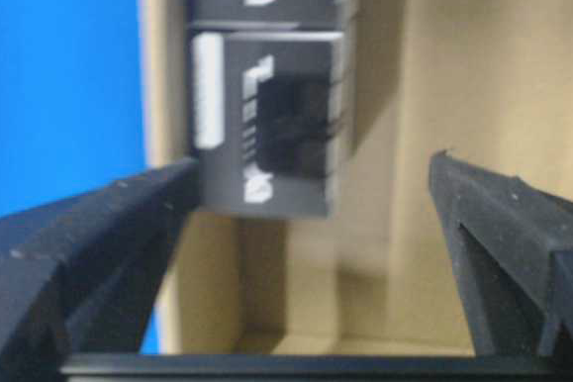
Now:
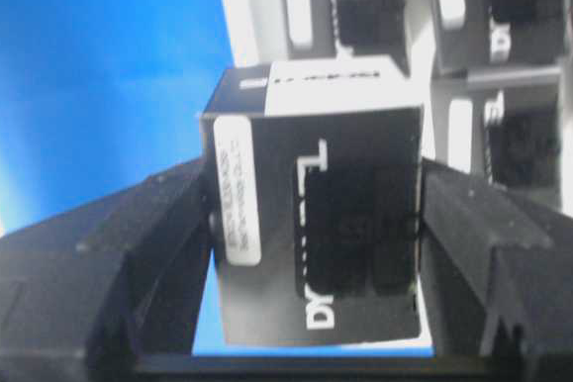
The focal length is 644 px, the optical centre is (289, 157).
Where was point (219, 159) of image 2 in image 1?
moved
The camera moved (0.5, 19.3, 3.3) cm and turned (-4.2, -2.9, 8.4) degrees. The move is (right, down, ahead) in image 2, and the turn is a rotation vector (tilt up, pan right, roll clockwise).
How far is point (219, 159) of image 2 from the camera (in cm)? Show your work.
Same point in image 1: it moved, so can't triangulate
Estimated depth ≈ 12.9 cm
